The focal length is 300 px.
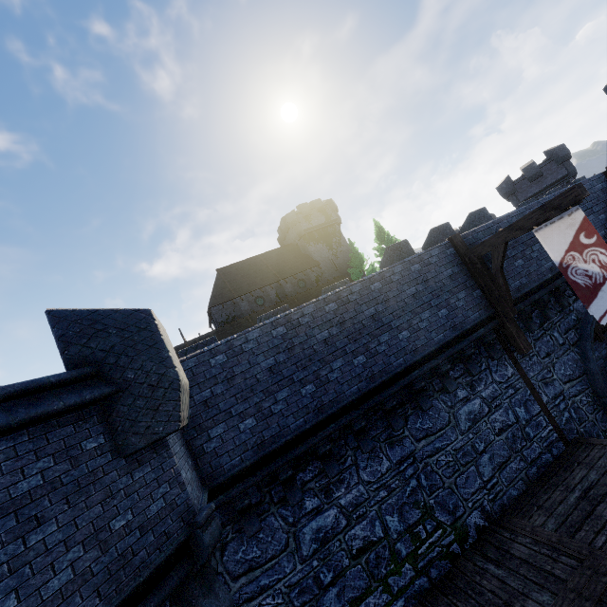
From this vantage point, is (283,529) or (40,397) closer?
(40,397)

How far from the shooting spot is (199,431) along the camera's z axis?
6.13 m

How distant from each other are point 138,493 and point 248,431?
8.86 ft

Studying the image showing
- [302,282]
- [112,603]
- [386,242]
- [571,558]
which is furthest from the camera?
[302,282]

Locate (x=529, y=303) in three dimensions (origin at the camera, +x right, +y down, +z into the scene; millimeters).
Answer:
(7255, 15, 9734)

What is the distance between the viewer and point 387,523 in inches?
275

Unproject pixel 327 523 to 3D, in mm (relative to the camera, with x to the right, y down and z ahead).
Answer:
(531, 4824, 6668)

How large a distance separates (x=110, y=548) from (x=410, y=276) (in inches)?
324

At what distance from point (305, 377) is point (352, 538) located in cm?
364

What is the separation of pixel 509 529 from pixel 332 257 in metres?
36.3

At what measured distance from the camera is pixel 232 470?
6.02 metres

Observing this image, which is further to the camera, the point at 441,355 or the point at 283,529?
the point at 441,355

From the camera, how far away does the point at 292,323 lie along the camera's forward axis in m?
7.34

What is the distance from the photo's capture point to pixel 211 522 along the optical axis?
439 centimetres

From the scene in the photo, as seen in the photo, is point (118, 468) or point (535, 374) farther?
point (535, 374)

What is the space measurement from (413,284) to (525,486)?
6200mm

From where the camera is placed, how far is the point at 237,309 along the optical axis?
36000 mm

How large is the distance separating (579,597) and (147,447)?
25.0 feet

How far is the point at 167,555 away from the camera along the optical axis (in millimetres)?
3748

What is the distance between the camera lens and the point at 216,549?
6.02 metres

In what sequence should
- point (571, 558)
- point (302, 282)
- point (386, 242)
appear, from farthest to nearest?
1. point (302, 282)
2. point (386, 242)
3. point (571, 558)

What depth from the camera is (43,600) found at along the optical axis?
2803 millimetres

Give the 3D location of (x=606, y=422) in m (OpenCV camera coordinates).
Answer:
(9.60, 3.77, 9.62)
